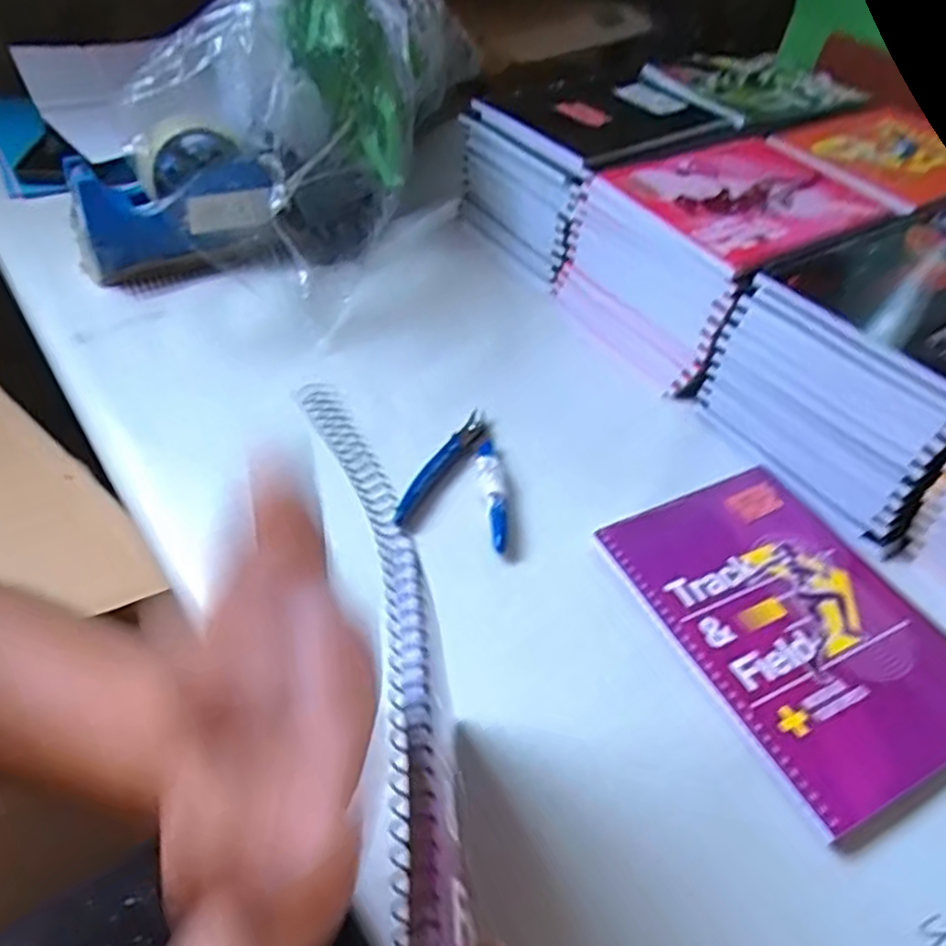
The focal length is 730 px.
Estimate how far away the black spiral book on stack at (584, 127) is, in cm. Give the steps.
Edges: (469, 112), (730, 127)
True size ≈ 24.0 cm
Size in pixels = √((730 − 469)² + (127 − 112)²) = 261 px
Distance from the camera = focal length × true size ÷ size in pixels = 730 × 24.0 ÷ 261 = 67.1 cm
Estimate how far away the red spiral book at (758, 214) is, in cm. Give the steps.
Edges: (594, 183), (886, 216)
True size ≈ 23.0 cm
Size in pixels = √((886 − 594)² + (216 − 183)²) = 294 px
Distance from the camera = focal length × true size ÷ size in pixels = 730 × 23.0 ÷ 294 = 57.1 cm
